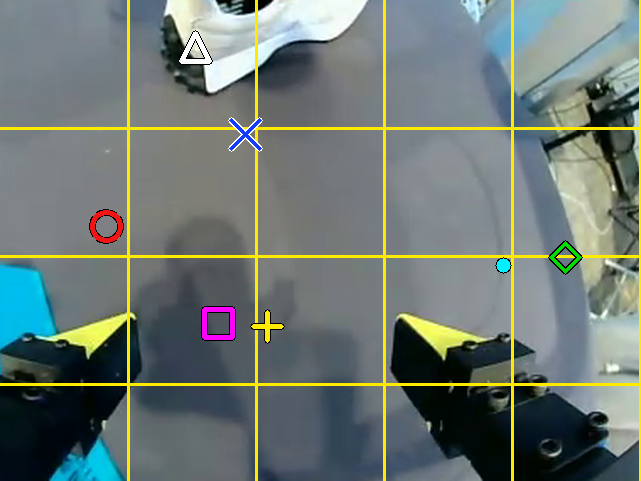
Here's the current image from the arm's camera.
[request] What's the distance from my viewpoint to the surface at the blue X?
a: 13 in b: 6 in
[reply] a
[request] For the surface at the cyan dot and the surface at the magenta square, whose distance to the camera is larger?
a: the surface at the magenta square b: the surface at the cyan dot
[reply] b
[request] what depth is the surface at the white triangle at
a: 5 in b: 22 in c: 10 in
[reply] c
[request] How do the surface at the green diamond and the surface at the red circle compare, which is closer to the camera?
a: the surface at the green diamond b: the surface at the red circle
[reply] b
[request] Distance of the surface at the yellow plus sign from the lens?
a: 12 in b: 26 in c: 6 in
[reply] a
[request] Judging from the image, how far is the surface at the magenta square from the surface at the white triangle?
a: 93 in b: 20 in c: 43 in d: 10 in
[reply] d
